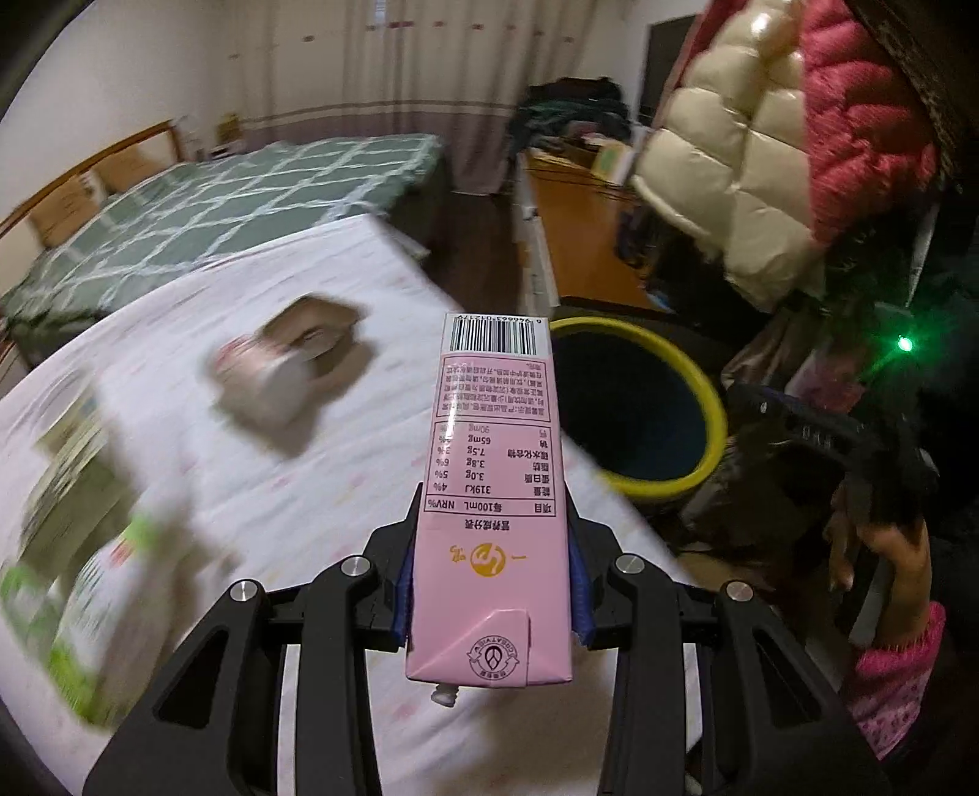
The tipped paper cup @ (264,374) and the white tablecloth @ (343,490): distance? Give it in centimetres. around 9 centimetres
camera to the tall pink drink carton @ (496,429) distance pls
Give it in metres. around 0.10 metres
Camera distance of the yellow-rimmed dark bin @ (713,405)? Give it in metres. around 0.36 metres
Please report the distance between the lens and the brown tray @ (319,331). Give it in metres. around 0.26 metres
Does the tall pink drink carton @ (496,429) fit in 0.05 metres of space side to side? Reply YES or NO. YES
